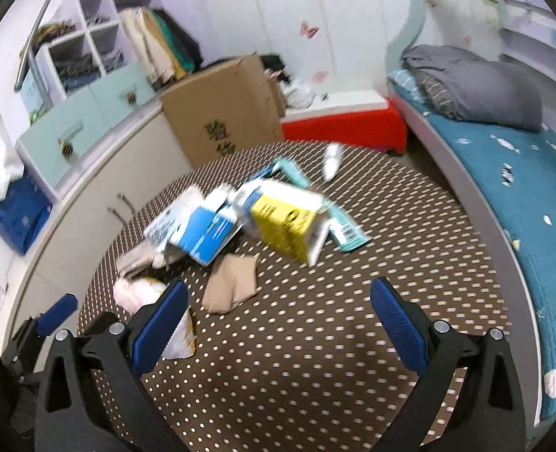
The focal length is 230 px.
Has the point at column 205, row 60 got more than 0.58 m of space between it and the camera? yes
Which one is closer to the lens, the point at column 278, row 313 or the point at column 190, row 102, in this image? the point at column 278, row 313
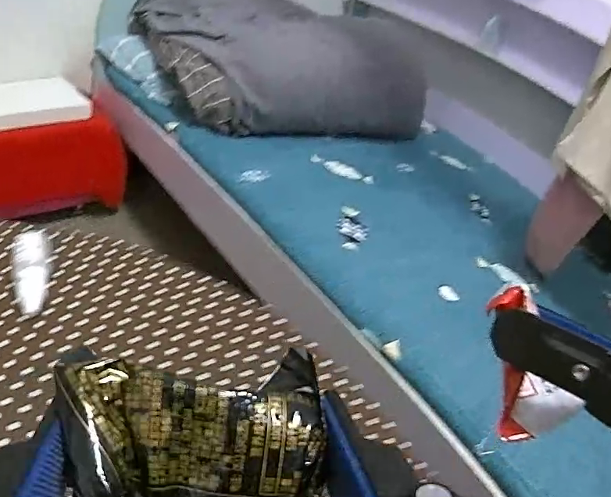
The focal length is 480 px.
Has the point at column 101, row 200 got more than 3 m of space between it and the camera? no
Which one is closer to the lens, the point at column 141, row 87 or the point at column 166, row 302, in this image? the point at column 166, row 302
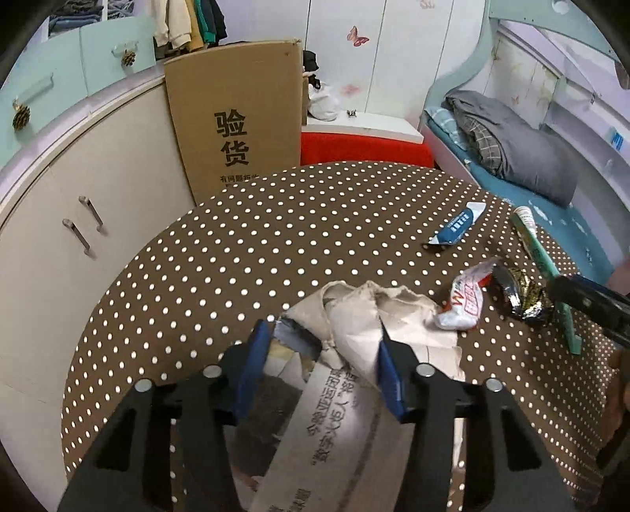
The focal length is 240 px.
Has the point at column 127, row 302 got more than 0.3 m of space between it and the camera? no
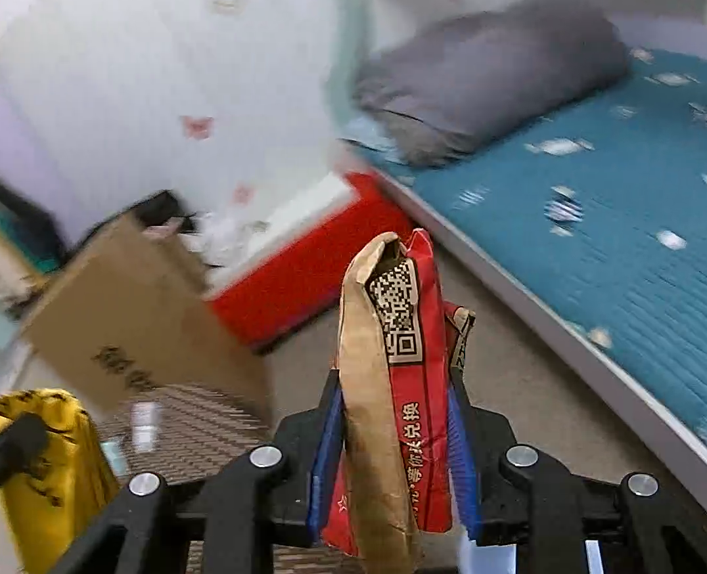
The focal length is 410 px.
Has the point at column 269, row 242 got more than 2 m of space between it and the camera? no
